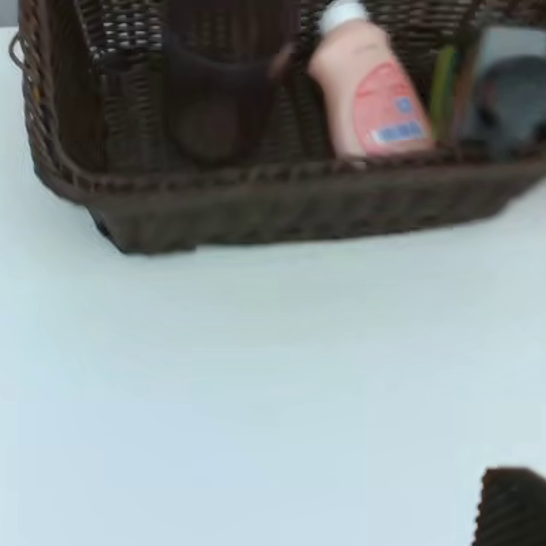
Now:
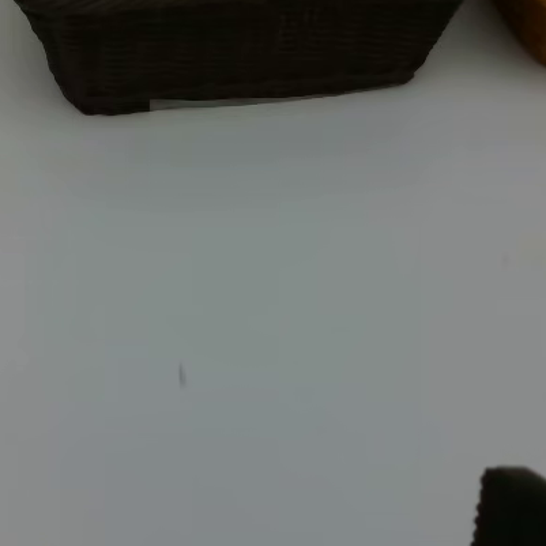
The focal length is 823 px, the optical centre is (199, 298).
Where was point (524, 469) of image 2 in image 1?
on the gripper
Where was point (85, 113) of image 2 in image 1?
[123, 252]
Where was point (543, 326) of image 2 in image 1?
out of view
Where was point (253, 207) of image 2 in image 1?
[307, 388]
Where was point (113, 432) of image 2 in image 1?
out of view
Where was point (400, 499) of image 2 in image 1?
out of view
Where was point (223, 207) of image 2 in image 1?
[274, 387]
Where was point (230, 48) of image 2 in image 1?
[291, 212]
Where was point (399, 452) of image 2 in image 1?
out of view
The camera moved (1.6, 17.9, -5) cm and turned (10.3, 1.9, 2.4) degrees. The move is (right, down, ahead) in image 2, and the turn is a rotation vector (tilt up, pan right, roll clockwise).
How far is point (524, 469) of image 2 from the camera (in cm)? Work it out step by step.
Same point in image 1: it moves with the camera, so can't triangulate
Estimated depth ≈ 38.9 cm
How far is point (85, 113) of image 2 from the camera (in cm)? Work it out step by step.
Same point in image 1: (123, 252)
Lens distortion: small
Corrected for the turn = (123, 252) rotated by (-10.3, -1.9, -2.4) degrees = (96, 404)
Parallax in y = 404 − 113 = 291 px
Pixels from centre = 404 − 298 = 106 px
Depth = (focal length × move down − pixels from centre × move ahead) ÷ parallax = (823 × 17.9 − 106 × (-5)) ÷ 291 = (14731.7 − (-530)) ÷ 291 = 15261.7 ÷ 291 = 52.4 cm
